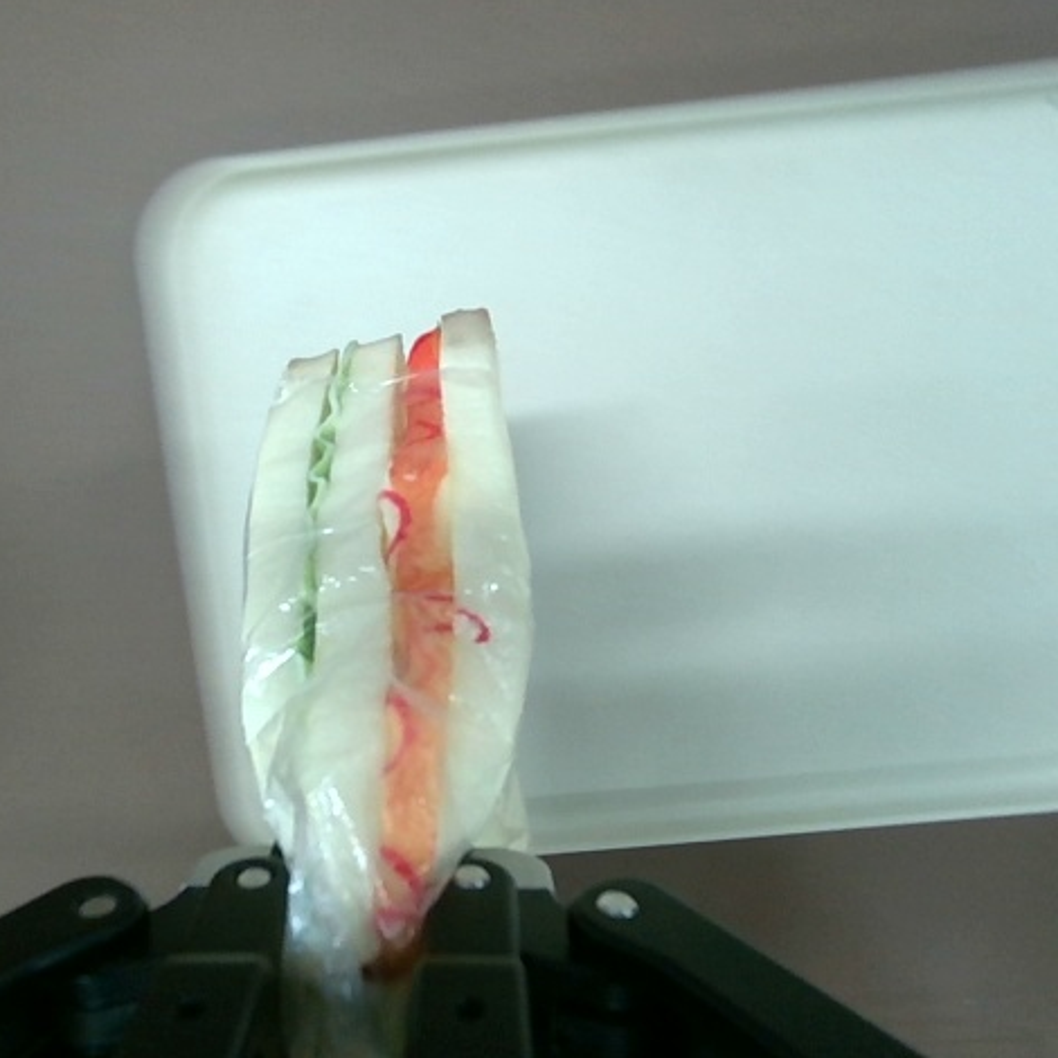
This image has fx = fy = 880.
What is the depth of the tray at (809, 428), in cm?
33.0
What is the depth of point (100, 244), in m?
0.32
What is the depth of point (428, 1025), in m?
0.08
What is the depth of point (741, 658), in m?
0.33
